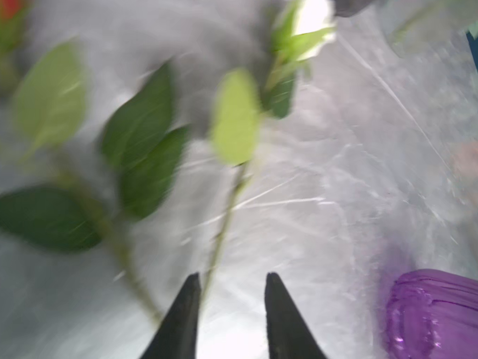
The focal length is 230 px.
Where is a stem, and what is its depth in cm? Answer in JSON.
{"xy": [237, 188], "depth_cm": 16.8}
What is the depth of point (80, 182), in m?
0.126
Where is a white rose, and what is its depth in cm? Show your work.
Location: (305, 21)
Endpoints: (274, 23), (335, 23)
Span in pixels = 335 − 274 = 61 px
Actual span ≈ 5.1 cm
Depth = focal length × actual span ÷ span in pixels = 230 × 5.1 ÷ 61 = 19.2 cm
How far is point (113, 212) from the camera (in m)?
0.130
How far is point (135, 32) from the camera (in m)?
0.159
